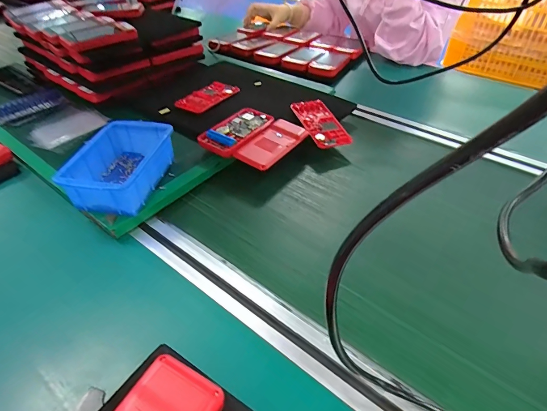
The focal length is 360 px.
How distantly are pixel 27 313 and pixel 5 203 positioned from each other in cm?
23.7

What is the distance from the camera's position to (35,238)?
617mm

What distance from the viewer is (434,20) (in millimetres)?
835

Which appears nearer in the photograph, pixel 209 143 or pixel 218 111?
pixel 209 143

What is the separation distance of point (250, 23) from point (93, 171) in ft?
2.419

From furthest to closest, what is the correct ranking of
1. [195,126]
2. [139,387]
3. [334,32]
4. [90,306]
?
[334,32]
[90,306]
[195,126]
[139,387]

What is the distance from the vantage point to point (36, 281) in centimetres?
65.2

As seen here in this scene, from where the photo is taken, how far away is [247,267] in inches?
20.18

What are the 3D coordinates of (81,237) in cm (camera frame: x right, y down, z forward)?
(-36.4, 6.0, 67.7)

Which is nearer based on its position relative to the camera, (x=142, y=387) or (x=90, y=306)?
(x=142, y=387)

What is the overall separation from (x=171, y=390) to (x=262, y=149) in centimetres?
35.9

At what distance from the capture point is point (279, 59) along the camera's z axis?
82.4cm

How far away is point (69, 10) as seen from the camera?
71.7 cm

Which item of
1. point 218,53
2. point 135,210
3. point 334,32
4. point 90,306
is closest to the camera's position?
point 135,210

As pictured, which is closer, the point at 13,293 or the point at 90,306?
the point at 13,293

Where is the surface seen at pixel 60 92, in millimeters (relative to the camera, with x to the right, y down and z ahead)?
(-396, -209, 664)

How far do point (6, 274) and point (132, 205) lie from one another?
0.342 metres

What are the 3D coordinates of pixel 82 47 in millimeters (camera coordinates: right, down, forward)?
(-336, -276, 627)

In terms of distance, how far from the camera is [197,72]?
2.707ft

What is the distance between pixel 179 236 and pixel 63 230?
32.5cm

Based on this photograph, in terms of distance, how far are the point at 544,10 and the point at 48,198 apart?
160.1 cm

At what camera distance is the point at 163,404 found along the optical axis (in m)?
0.253

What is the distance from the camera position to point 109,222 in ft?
1.456
